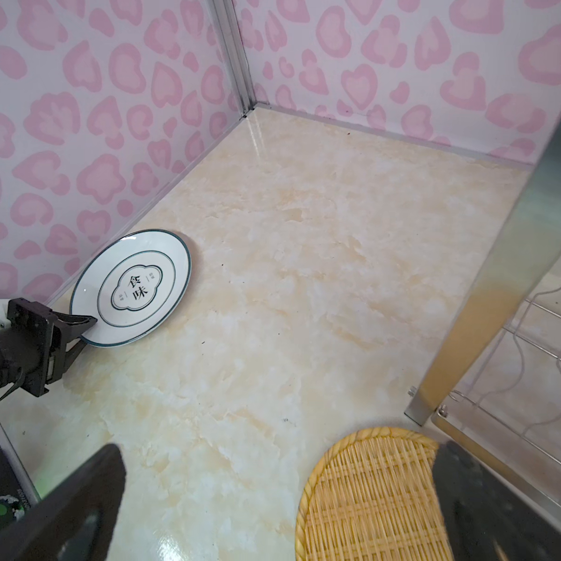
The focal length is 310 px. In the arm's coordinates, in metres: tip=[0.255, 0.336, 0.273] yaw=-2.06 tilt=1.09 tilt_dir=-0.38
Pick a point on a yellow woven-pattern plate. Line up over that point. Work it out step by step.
Yellow woven-pattern plate: at (369, 500)
Spot straight below the gripper: (335, 502)
Offset right in the picture: about 0.031 m
Offset up in the picture: about 0.002 m
Picture right, in the arm's axes = (cos(yaw), sin(yaw)) = (cos(-2.06), sin(-2.06)) = (-0.470, -0.883)
Picture up, in the arm's axes = (-sin(yaw), cos(yaw)) = (0.883, -0.470)
Move = offset right * picture right + offset up * picture up = 0.031 * (-0.470, -0.883) + 0.002 * (0.883, -0.470) = (-0.013, -0.028) m
Goal = tip + move = (0.255, 0.336) + (-0.013, -0.028) = (0.242, 0.308) m
Distance to move = sqrt((-0.013)^2 + (-0.028)^2) = 0.031 m
Lined up before moving (within 0.02 m)? 0.031 >= 0.02, so no
